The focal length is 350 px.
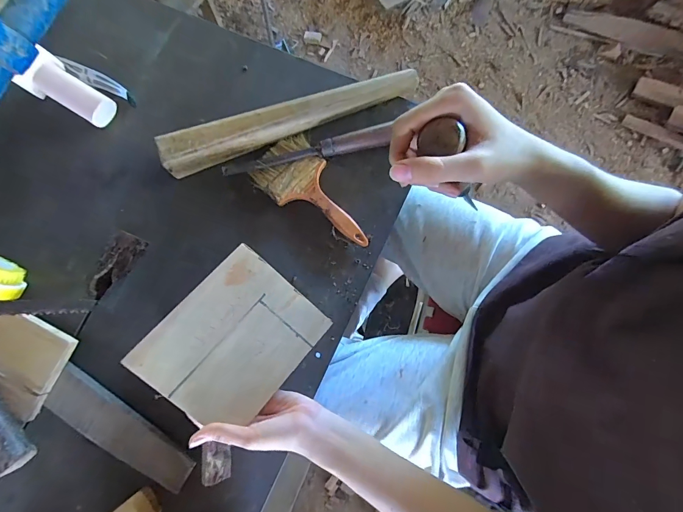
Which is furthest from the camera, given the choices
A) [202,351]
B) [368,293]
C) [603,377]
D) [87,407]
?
[368,293]

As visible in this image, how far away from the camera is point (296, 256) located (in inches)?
18.65

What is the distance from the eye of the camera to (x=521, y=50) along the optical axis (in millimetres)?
1384

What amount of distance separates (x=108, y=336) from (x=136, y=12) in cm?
50.0

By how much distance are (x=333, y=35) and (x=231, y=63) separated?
3.718 ft

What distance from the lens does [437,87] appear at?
4.569ft

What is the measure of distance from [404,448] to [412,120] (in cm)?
38.3

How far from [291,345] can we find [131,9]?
58.6cm

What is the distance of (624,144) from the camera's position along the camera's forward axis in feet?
4.19

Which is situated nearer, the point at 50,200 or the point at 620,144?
the point at 50,200

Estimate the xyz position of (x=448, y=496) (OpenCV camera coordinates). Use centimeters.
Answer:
(10.9, 24.5, 35.2)

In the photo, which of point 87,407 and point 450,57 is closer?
point 87,407

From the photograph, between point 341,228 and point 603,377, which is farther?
point 341,228

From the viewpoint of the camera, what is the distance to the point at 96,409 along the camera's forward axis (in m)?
0.43

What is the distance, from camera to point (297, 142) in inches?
19.23

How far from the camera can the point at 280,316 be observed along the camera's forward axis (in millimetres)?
403

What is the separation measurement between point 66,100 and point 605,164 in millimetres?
1547

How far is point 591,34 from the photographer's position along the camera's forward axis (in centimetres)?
137.6

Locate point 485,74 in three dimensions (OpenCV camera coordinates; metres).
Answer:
(0.569, -0.718, 1.365)

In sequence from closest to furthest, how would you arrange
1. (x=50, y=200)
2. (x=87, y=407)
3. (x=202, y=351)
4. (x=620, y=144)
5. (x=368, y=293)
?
(x=202, y=351) < (x=87, y=407) < (x=50, y=200) < (x=368, y=293) < (x=620, y=144)

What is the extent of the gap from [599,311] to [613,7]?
175.6 cm

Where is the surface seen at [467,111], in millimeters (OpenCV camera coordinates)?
(88, -101, 241)

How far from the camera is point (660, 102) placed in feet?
4.18
